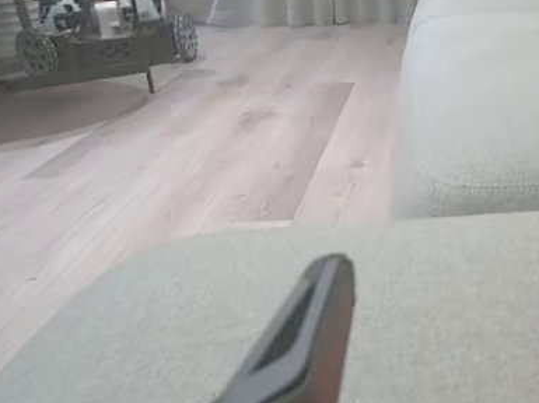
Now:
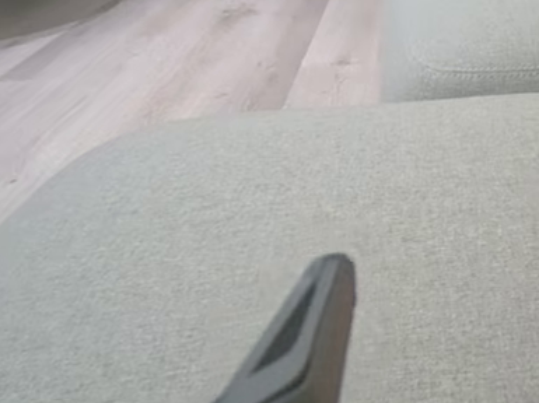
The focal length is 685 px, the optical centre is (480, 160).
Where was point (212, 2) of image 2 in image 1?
[233, 105]
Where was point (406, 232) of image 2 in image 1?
[415, 356]
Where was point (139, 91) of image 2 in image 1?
[159, 192]
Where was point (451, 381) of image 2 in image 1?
out of view
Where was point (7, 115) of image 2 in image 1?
[31, 214]
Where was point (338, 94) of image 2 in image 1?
[351, 197]
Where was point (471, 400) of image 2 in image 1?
out of view
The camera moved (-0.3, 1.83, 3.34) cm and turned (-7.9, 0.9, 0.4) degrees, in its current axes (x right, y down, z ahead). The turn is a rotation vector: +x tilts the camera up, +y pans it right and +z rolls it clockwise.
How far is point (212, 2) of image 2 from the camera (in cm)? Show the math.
In image 1: (233, 105)
Lens distortion: small
With the camera's turn undone = (233, 105) rotated by (7.9, -0.9, -0.4) degrees = (215, 9)
Disparity in y = 9 - 2 = 7 px, too small to triangulate
Depth ~ 212.6 cm
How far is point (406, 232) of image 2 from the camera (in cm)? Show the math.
In image 1: (415, 356)
Lens distortion: small
With the camera's turn undone = (415, 356) rotated by (7.9, -0.9, -0.4) degrees = (407, 258)
Disparity in y = 258 - 232 = 26 px
Pixels from centre = 258 - 160 = 98 px
Depth = (focal length * move down - pixels from centre * move ahead) / disparity = (685 * 1.83 - 98 * 3.34) / 26 = (1253.55 - 327.32) / 26 = 926.23 / 26 = 35.6 cm
